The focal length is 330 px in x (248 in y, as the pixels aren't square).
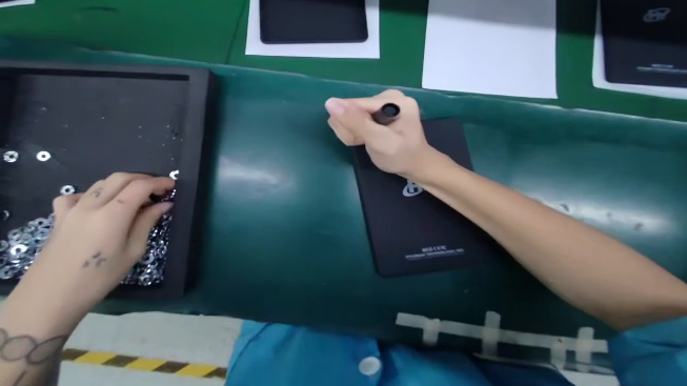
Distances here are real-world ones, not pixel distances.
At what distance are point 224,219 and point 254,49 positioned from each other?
0.831 feet

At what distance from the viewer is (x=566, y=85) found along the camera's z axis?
376mm

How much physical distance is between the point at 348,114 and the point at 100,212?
0.716 ft

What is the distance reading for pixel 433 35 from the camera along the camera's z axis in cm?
35.7

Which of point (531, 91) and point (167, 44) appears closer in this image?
point (167, 44)

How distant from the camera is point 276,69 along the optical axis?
33.4 centimetres

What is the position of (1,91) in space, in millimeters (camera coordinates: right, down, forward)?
(-360, -137, 298)

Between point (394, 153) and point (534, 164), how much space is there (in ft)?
0.709

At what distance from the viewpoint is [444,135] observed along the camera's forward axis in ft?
1.180

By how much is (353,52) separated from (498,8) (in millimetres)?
193

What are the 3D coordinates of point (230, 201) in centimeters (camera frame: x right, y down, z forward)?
(-12.1, 1.2, 35.1)

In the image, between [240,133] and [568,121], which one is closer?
[240,133]

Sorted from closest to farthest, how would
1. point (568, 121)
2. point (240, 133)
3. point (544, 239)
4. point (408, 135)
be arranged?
point (408, 135)
point (544, 239)
point (240, 133)
point (568, 121)

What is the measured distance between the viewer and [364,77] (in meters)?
0.346

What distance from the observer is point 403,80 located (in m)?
0.353

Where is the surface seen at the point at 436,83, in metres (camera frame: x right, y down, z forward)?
(0.106, -0.164, 0.359)

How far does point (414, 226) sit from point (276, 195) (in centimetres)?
15.0

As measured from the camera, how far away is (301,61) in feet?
1.121

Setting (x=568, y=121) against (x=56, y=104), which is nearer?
(x=56, y=104)

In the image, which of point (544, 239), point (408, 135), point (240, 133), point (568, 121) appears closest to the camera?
point (408, 135)

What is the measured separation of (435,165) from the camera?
291 millimetres

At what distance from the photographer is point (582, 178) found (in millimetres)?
388

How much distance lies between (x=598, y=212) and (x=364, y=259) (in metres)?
0.265
